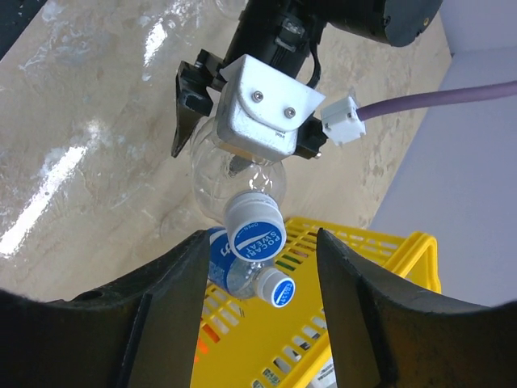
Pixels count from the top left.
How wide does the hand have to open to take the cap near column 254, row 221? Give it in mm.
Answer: approximately 29 mm
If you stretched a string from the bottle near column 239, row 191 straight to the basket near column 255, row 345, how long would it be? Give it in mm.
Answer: approximately 243 mm
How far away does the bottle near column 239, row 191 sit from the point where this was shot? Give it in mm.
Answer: approximately 186 mm
